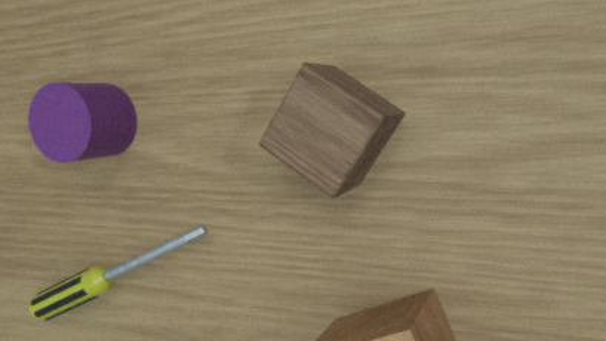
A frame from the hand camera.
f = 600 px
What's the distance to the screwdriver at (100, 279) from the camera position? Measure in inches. Somewhere near 10.4 in.
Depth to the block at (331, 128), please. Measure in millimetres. Roughly 193 mm from the viewpoint.
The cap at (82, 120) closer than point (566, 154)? nope
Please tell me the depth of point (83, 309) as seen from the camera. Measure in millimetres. About 285 mm.
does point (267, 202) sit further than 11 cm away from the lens yep
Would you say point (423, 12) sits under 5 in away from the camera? nope
